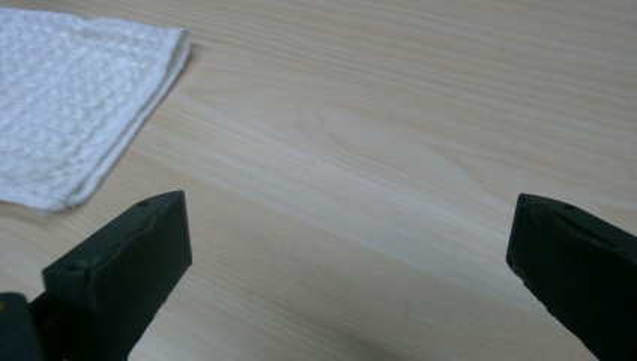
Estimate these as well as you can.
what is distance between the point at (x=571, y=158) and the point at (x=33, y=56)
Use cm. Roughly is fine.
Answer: 35 cm
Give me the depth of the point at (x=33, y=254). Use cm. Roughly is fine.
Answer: 16 cm
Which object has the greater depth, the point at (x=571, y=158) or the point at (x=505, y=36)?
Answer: The point at (x=505, y=36)
